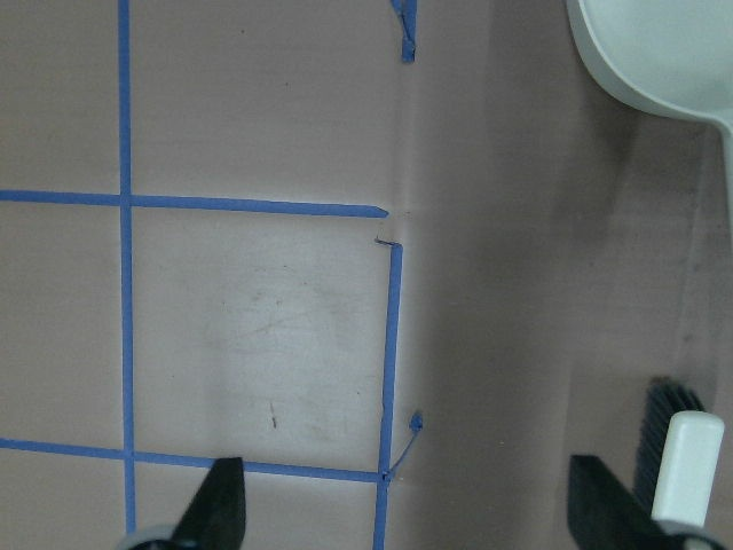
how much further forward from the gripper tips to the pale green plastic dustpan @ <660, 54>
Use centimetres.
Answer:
27.8
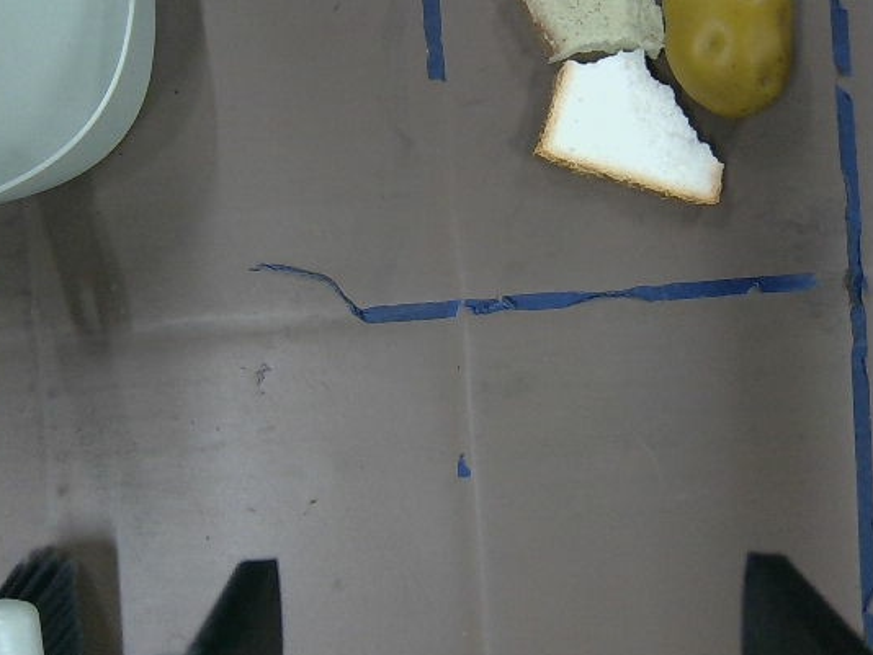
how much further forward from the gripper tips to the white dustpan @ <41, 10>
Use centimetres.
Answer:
30.2
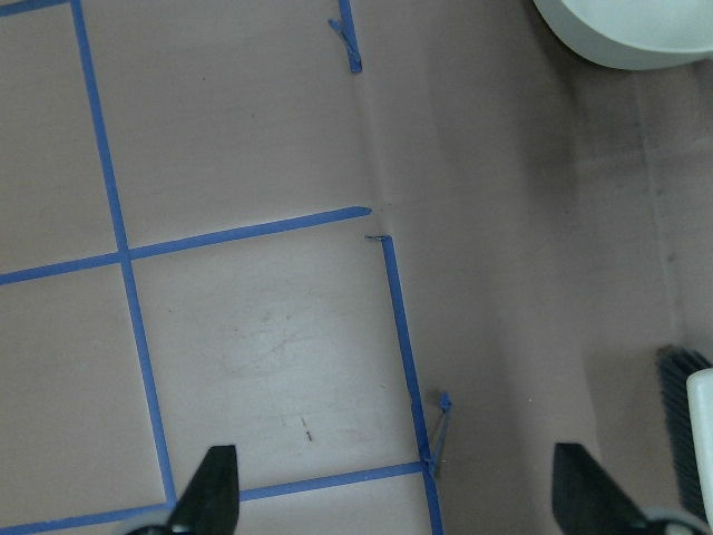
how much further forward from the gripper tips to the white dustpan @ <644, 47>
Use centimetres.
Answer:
23.6
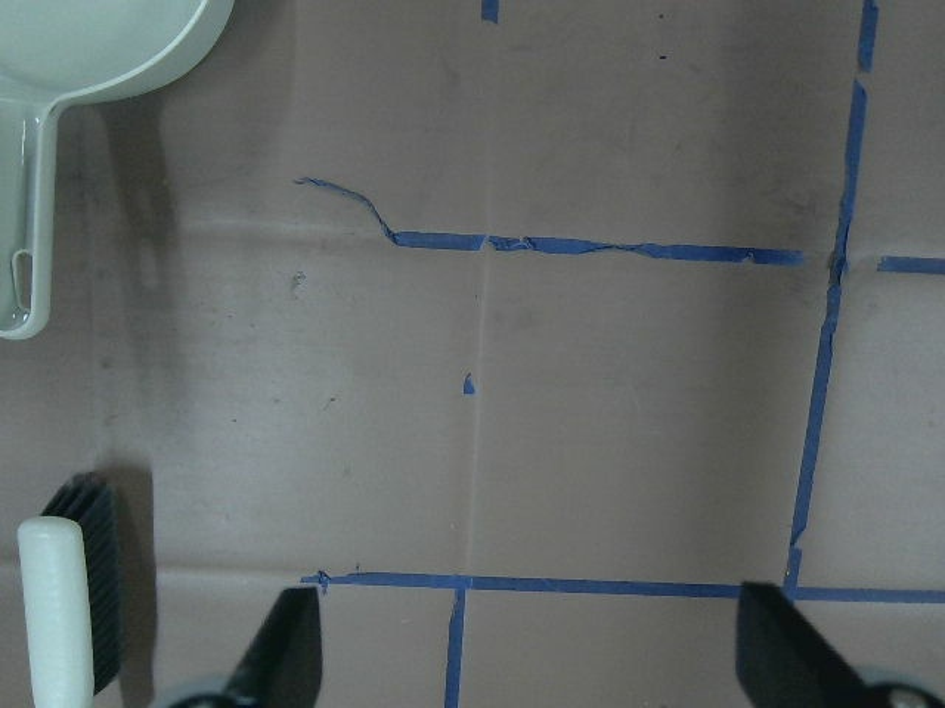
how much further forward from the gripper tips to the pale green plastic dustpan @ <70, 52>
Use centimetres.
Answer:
28.3
